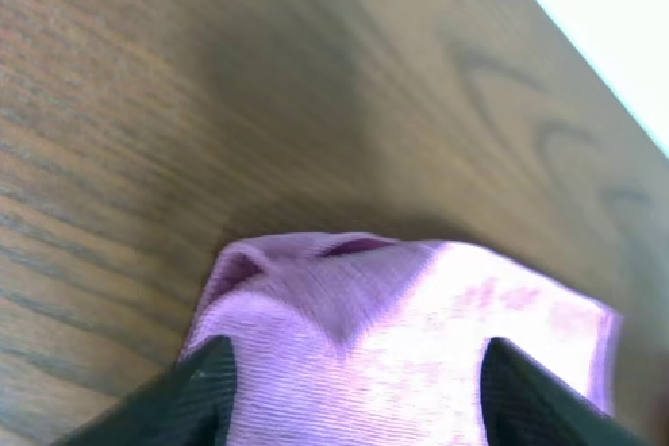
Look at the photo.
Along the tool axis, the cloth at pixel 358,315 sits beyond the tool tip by 6cm.
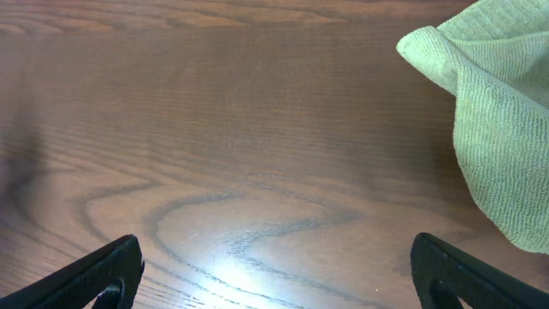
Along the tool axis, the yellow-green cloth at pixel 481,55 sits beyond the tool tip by 16cm.
